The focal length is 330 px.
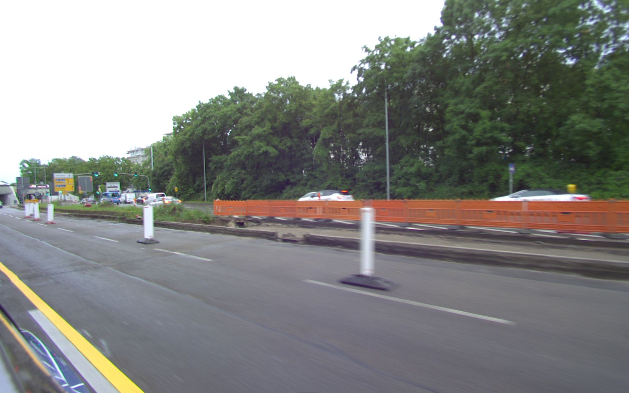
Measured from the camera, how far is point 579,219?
9.97 m

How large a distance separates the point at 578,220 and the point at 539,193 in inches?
328

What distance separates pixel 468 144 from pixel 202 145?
44.5 metres

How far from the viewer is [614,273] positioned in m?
6.01

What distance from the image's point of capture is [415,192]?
90.0 ft

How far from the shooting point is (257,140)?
39497 millimetres

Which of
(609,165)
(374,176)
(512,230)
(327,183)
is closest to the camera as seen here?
(512,230)

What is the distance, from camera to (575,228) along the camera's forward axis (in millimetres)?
10050

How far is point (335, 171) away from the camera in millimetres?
34667

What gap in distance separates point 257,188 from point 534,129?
31262 mm

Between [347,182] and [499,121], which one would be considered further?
[347,182]

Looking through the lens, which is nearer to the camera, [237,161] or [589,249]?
[589,249]

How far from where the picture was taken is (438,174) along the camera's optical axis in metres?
27.8

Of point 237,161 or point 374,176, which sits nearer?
point 374,176

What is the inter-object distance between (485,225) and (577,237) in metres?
2.63

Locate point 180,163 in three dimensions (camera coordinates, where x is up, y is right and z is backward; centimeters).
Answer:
(639, -2703, -6809)

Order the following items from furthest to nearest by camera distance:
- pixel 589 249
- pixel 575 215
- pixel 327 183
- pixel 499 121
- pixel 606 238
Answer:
1. pixel 327 183
2. pixel 499 121
3. pixel 575 215
4. pixel 606 238
5. pixel 589 249

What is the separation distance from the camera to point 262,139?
4241 centimetres

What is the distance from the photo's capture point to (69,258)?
8704 mm

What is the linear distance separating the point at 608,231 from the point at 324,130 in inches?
1057

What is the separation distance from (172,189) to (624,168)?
61912mm

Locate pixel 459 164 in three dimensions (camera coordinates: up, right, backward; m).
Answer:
(2.39, 11.94, -26.13)

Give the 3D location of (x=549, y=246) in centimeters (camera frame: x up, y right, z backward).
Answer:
(-143, 689, -939)
